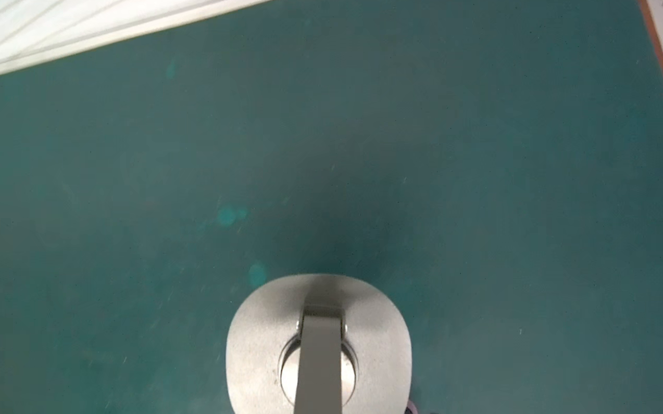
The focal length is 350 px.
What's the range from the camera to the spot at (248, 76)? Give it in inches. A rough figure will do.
10 in

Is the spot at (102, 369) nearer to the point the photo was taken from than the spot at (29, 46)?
yes

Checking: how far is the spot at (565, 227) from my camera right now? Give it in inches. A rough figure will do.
10 in

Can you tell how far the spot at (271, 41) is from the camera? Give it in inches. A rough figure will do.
10 in

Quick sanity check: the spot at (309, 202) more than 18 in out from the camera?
no

